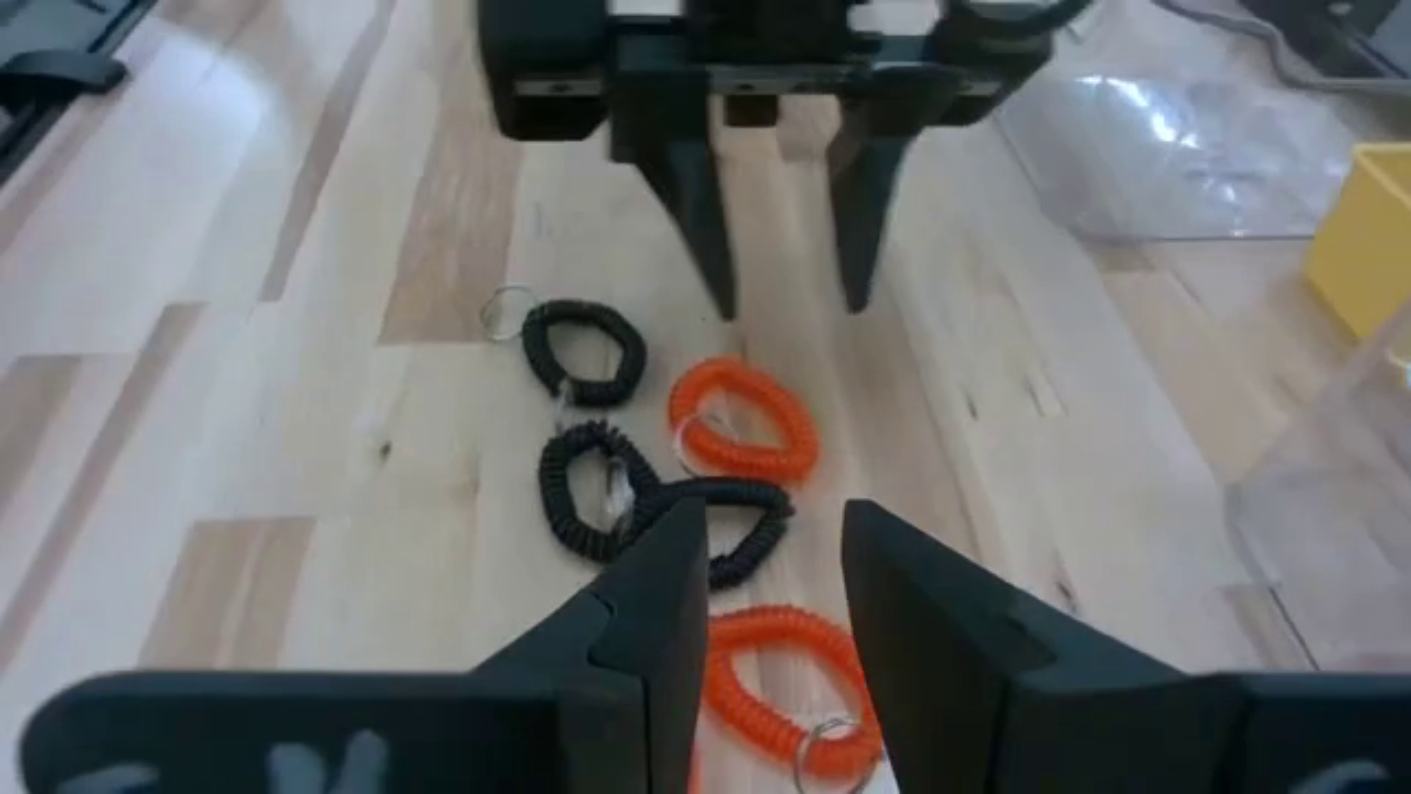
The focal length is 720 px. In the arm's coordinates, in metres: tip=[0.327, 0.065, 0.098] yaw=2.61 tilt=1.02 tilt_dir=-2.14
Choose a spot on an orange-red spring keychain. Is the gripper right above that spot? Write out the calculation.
Orange-red spring keychain: at (752, 462)
Where the gripper would land: (722, 713)
Error right in the image ~ 0.011 m
Error up in the image ~ 0.081 m
Image right, in the arm's axes = (cos(yaw), sin(yaw)) = (cos(2.61), sin(2.61)) = (-0.862, 0.507)
Image up, in the arm's axes = (-sin(yaw), cos(yaw)) = (-0.507, -0.862)
Move = error right * image right + error up * image up = 0.011 * (-0.862, 0.507) + 0.081 * (-0.507, -0.862) = (-0.051, -0.064) m
Goal = tip + move = (0.327, 0.065) + (-0.051, -0.064) = (0.276, 0.001) m
Length of the move = sqrt((-0.051)**2 + (-0.064)**2) = 0.082 m
Lined up (within 0.02 m)? 0.082 >= 0.02, so no
